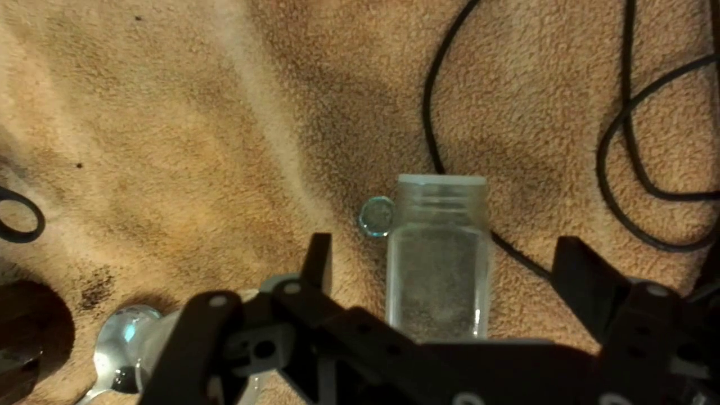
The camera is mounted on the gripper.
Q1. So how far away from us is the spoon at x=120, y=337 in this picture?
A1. 218 millimetres

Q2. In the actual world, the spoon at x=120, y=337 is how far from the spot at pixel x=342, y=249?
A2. 126 millimetres

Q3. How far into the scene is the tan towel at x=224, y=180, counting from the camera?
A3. 221 millimetres

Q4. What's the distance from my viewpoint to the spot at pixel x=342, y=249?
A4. 214 millimetres

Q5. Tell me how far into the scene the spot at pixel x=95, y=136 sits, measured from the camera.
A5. 229 millimetres

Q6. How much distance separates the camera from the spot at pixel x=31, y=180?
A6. 235 millimetres

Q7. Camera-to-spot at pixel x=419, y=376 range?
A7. 75 millimetres

